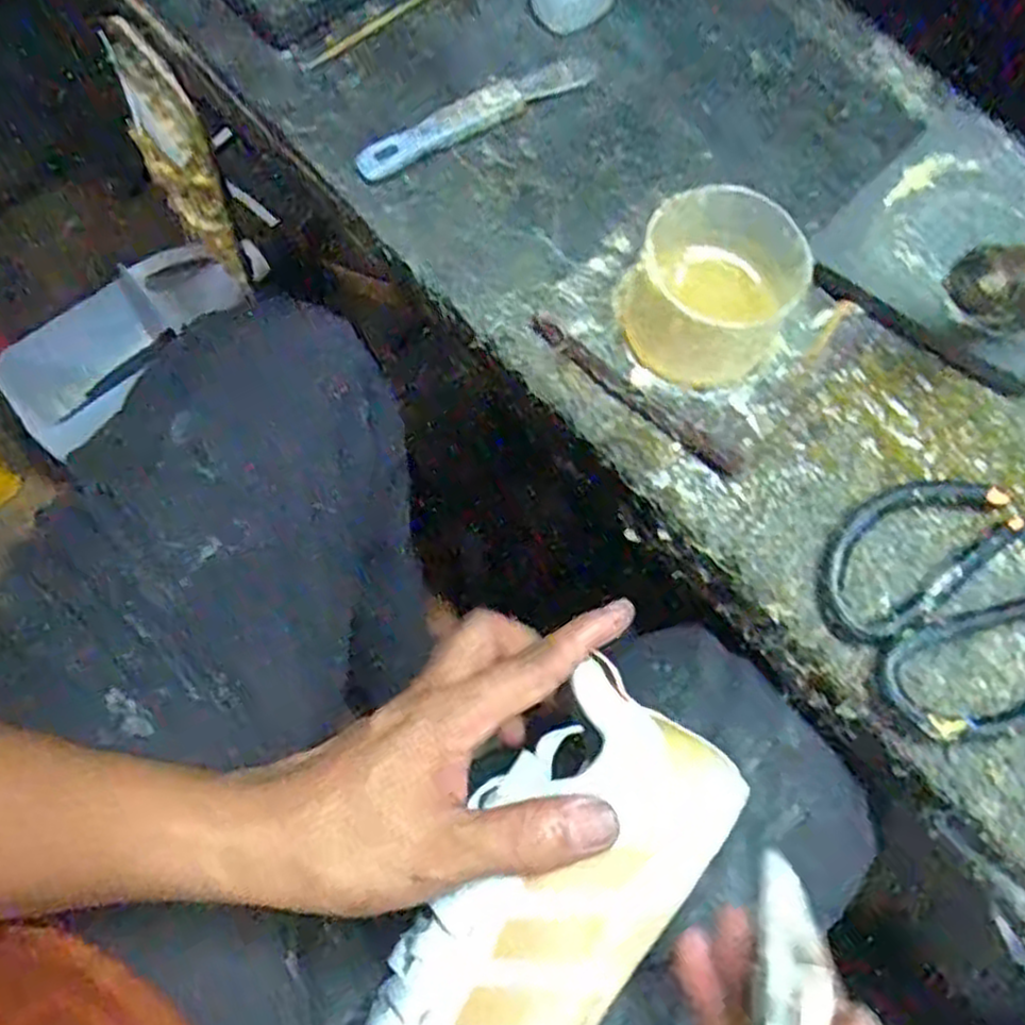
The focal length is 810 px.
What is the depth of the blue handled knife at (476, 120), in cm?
40.6
